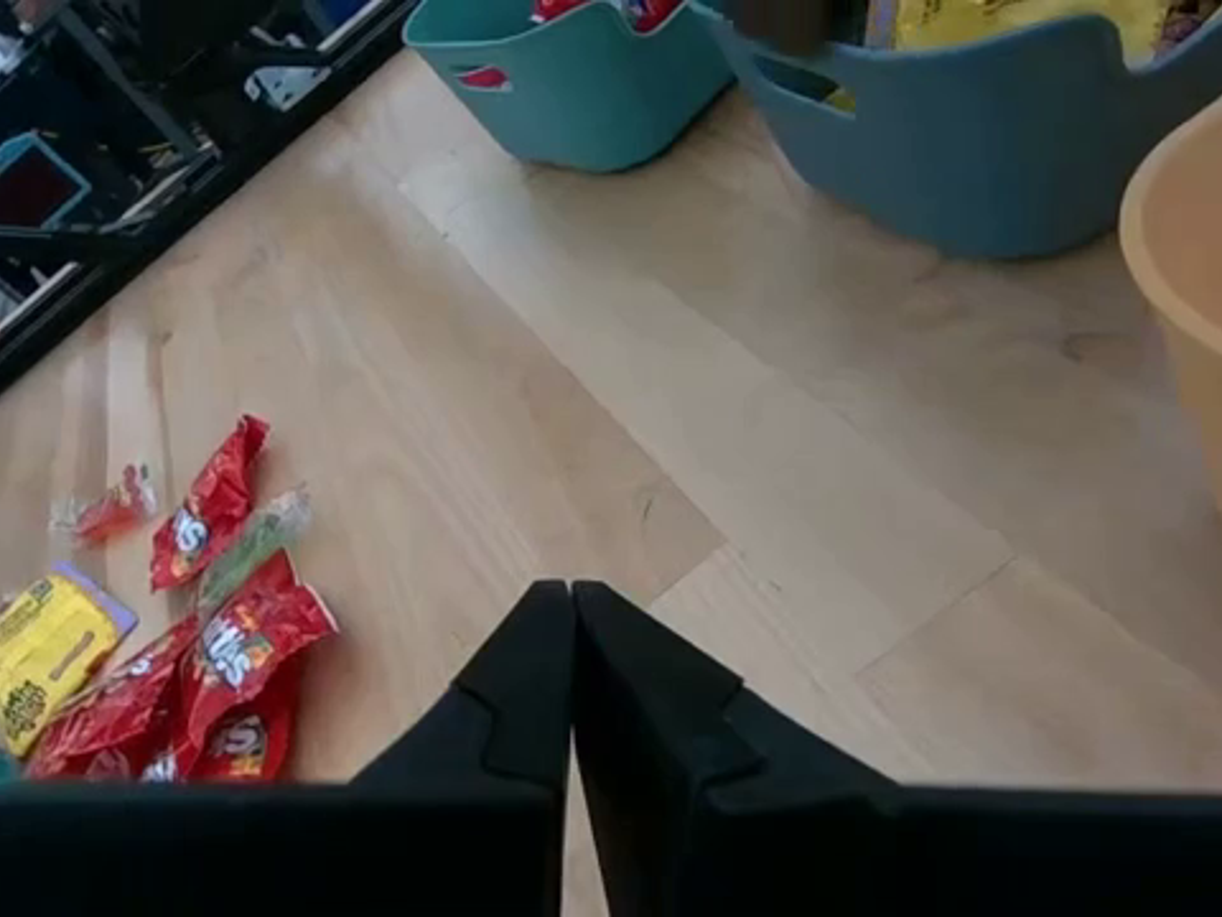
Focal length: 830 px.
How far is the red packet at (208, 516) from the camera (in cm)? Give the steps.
True size ≈ 8.4 cm
Edges: (154, 590), (263, 442)
Size in pixels = √((263 − 154)² + (590 − 442)²) = 184 px
Depth = focal length × true size ÷ size in pixels = 830 × 8.4 ÷ 184 = 37.9 cm
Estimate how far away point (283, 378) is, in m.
0.43
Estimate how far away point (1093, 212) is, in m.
0.21
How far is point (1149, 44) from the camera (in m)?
0.20
